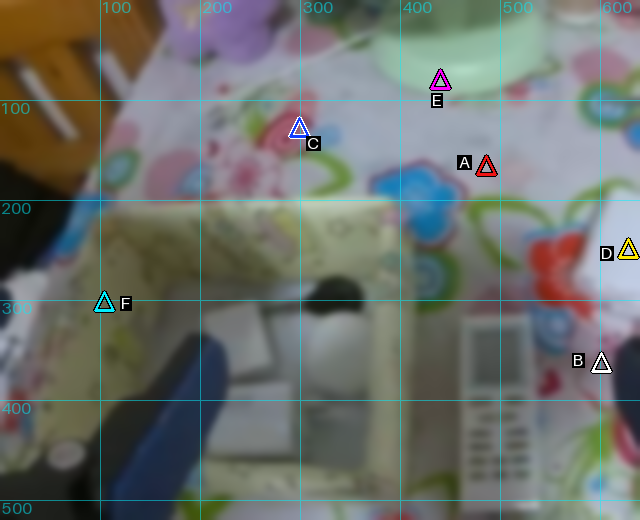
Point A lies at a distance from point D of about 13.5 centimeters.
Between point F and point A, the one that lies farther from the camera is point A.
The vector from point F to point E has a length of 32.6 centimeters.
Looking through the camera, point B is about 30.6 centimeters away.
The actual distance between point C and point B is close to 31.2 centimeters.
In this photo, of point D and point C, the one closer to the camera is point D.
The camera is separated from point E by 44.8 centimeters.
